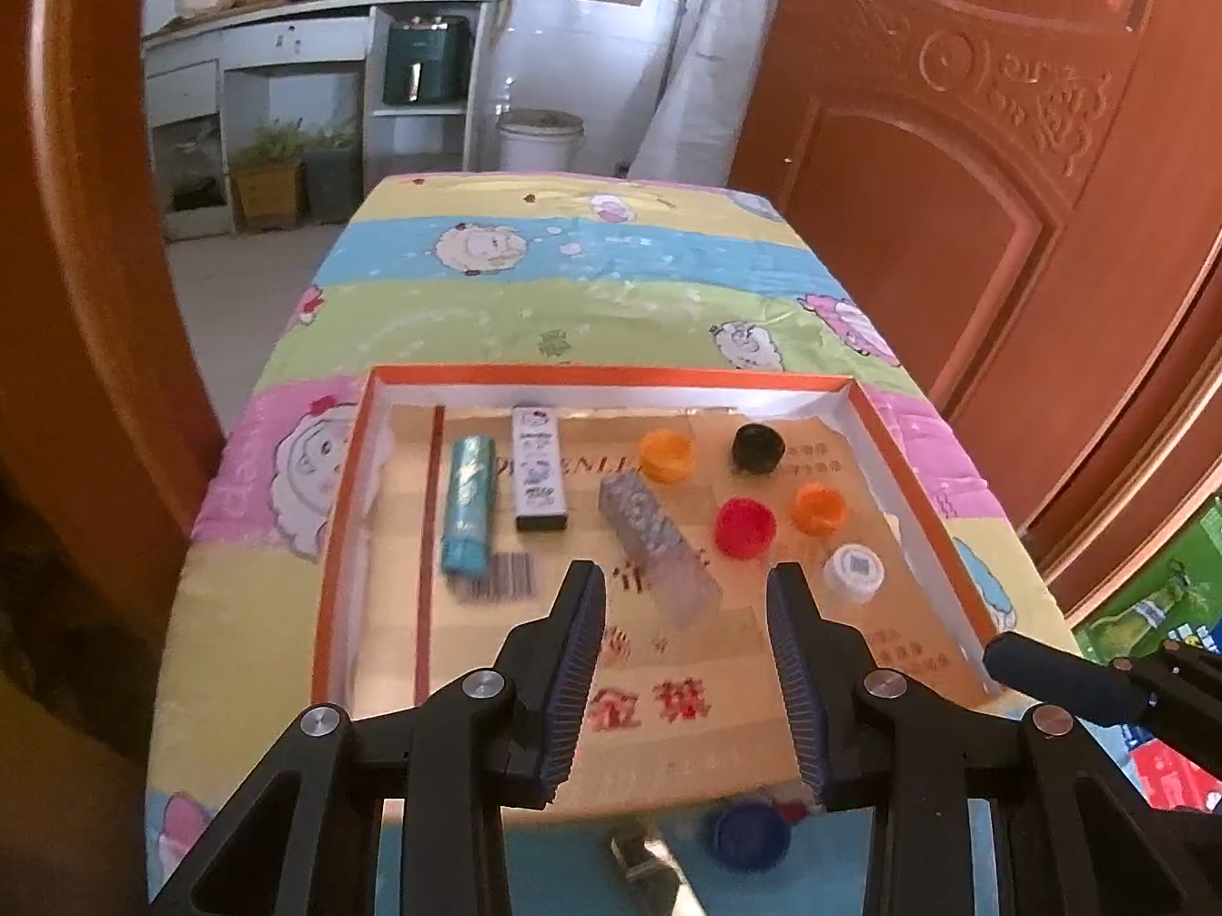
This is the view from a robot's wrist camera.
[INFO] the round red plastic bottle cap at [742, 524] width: 3.2 cm
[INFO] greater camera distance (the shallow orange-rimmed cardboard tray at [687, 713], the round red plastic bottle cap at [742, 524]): the round red plastic bottle cap
